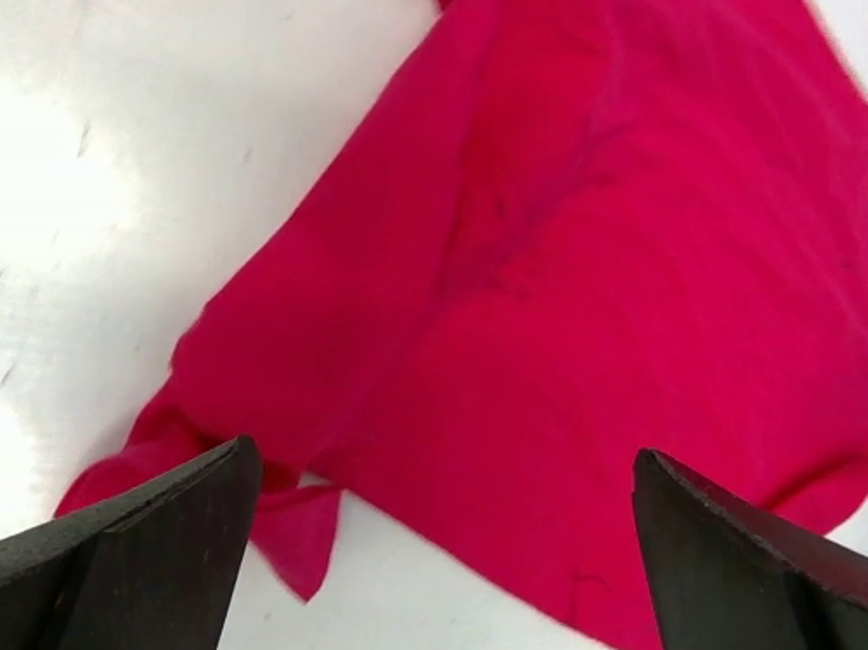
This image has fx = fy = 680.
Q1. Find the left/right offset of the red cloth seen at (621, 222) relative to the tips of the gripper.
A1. Roughly 9.3 cm to the right for the red cloth seen at (621, 222).

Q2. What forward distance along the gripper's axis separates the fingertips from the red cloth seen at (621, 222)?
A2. About 25.1 cm.

